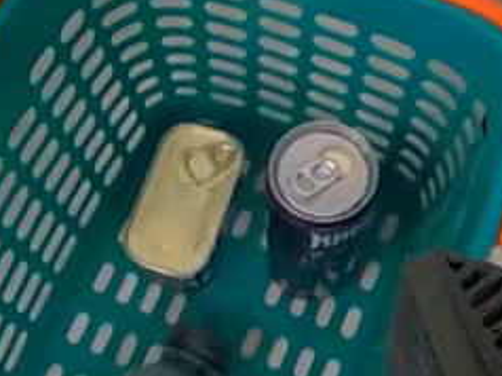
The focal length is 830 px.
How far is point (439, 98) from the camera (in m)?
0.462
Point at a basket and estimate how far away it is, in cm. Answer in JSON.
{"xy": [144, 15], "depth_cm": 50.2}
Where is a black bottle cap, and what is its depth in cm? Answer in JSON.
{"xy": [186, 339], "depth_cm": 48.9}
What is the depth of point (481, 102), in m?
0.426
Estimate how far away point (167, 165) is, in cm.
53.1
